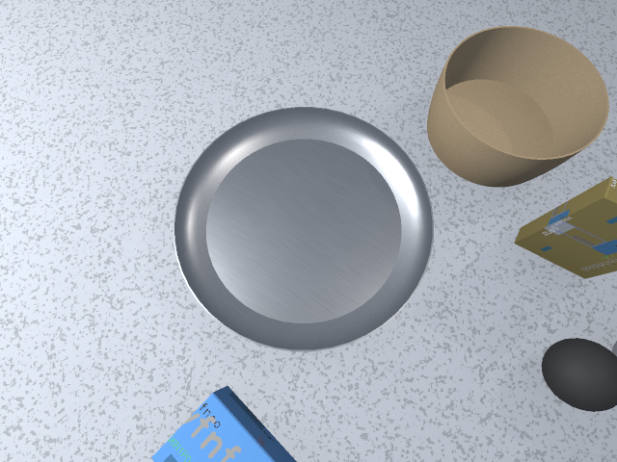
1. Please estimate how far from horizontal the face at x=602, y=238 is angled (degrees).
90°
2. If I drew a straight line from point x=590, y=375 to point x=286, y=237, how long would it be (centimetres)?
20.7 centimeters
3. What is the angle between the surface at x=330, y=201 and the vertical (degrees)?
90°
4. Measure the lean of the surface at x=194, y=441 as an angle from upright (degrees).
90°
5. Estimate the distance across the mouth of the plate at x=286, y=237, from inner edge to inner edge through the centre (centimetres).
18.6 centimeters
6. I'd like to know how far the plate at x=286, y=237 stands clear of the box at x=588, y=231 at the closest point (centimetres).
6.8 centimeters
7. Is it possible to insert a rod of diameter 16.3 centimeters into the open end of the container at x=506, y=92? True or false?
false
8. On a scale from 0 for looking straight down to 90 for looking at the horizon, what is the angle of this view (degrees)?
18°
